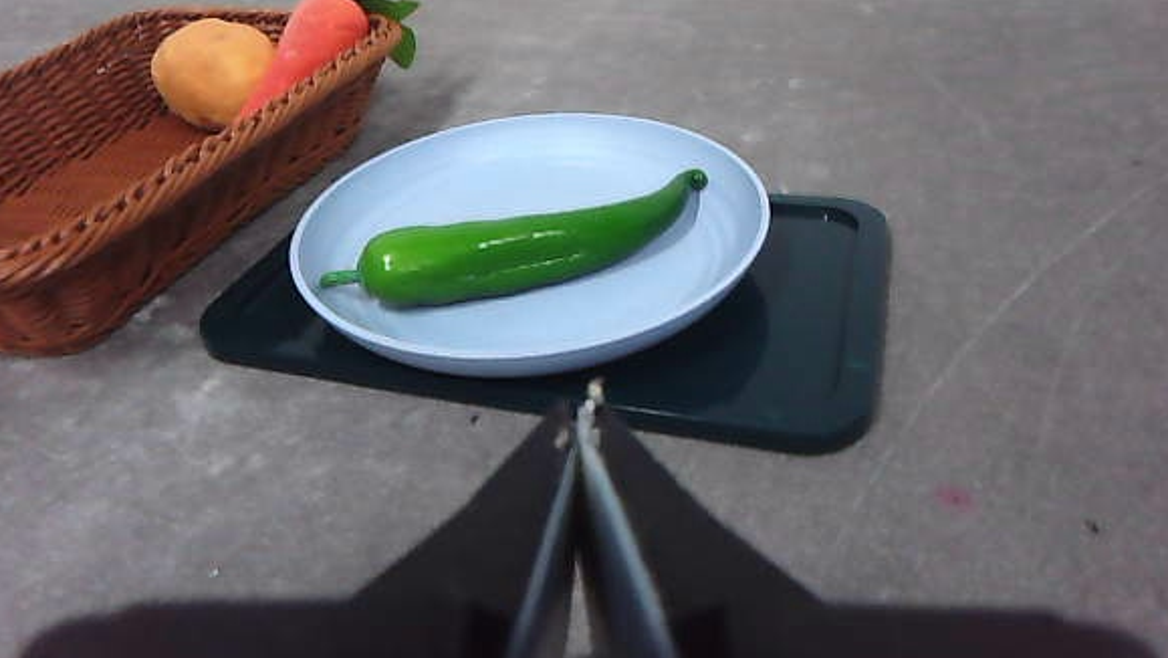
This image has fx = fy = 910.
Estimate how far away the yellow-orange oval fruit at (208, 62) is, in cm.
51.0
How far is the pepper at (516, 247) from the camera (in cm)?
35.9
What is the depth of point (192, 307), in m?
0.392
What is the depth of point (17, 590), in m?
0.269
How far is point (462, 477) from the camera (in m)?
0.296
